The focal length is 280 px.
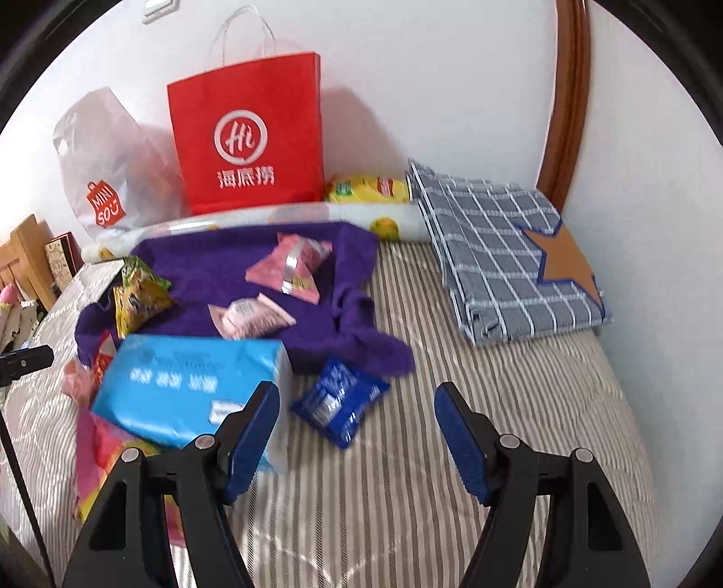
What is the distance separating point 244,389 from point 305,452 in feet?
0.233

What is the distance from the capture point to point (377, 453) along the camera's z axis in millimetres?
190

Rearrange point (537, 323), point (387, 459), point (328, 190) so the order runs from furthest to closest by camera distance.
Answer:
point (328, 190)
point (537, 323)
point (387, 459)

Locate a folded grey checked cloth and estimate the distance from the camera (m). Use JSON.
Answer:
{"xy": [506, 253], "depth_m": 0.323}

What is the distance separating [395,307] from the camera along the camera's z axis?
0.301m

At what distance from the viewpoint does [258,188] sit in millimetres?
372

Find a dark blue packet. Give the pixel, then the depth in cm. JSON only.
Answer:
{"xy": [339, 400], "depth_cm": 20.2}

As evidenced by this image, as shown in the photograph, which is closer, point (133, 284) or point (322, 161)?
point (133, 284)

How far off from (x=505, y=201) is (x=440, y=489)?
1.413 feet

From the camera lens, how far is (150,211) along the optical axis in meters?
0.352

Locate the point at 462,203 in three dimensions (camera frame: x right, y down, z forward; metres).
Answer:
(0.161, -0.170, 0.380)

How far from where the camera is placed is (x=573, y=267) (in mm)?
312

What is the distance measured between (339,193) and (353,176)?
0.241 feet

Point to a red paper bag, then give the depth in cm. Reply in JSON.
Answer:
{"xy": [249, 140], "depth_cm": 31.7}

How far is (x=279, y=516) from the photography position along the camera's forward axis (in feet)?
0.492

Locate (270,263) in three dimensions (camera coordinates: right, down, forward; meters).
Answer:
(-0.089, -0.052, 0.272)

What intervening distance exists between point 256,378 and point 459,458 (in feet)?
0.436

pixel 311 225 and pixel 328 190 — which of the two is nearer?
pixel 311 225

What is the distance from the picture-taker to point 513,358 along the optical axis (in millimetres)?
254

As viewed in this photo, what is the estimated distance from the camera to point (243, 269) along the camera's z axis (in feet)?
1.088

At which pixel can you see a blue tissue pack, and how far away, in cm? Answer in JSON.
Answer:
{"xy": [190, 385], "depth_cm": 15.5}
